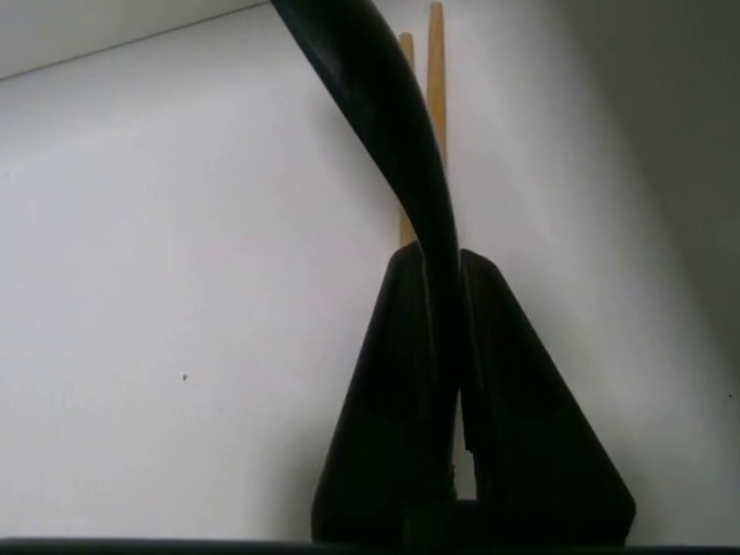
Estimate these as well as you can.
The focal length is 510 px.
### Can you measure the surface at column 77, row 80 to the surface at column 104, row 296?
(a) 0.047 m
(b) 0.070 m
b

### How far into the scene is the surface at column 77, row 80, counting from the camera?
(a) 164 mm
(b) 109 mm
a

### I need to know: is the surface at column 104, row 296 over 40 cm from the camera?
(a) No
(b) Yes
a

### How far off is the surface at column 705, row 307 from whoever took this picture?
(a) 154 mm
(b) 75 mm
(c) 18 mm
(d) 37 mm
a

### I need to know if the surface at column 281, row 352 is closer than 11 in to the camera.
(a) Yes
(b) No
a

